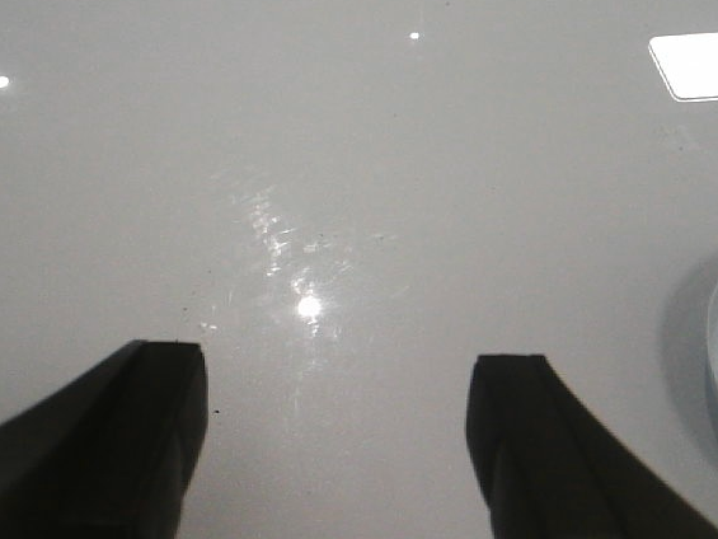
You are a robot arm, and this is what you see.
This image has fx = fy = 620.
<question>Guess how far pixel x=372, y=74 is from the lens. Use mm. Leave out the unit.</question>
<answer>491</answer>
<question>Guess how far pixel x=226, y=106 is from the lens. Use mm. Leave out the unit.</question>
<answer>478</answer>
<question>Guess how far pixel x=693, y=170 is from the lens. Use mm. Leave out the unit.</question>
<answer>425</answer>
